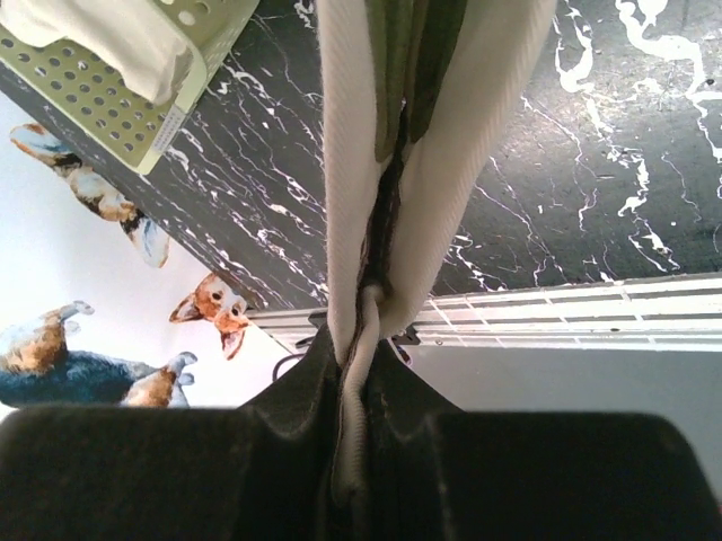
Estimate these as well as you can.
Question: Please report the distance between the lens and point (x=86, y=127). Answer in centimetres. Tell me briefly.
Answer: The depth of point (x=86, y=127) is 40.0cm.

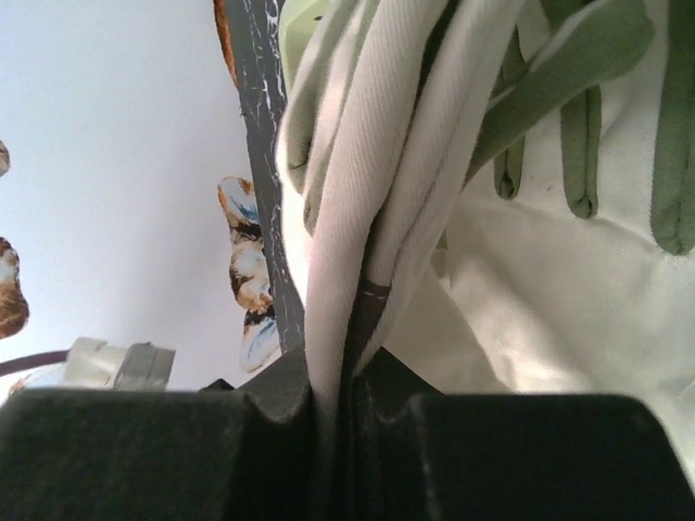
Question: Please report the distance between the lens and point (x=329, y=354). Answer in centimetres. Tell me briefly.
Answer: The depth of point (x=329, y=354) is 8.7cm.

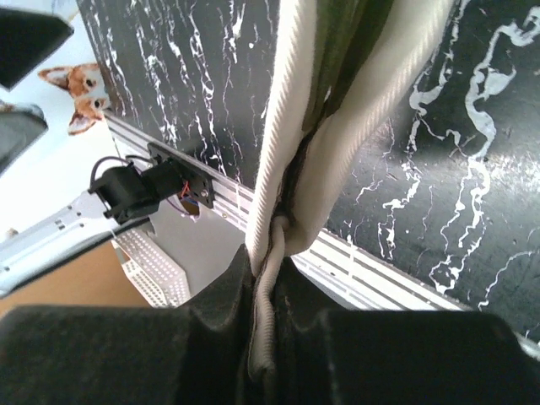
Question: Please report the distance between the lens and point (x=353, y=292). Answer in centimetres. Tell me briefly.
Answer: The depth of point (x=353, y=292) is 42.2cm.

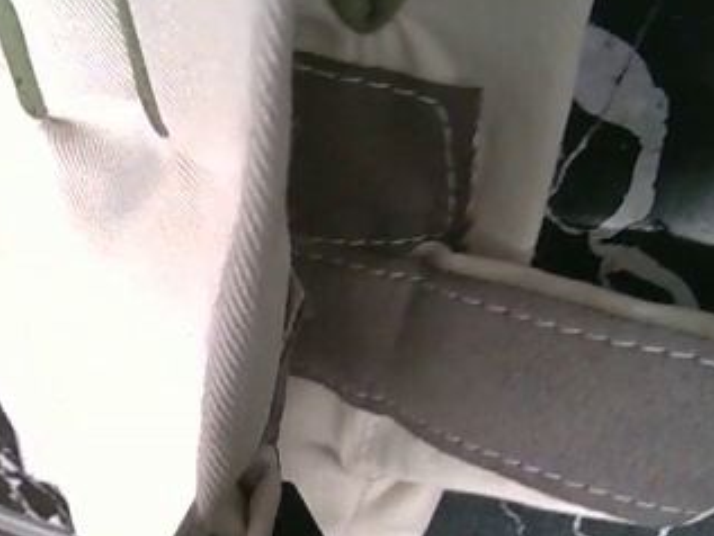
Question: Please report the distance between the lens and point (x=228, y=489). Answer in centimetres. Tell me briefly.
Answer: The depth of point (x=228, y=489) is 11.5cm.

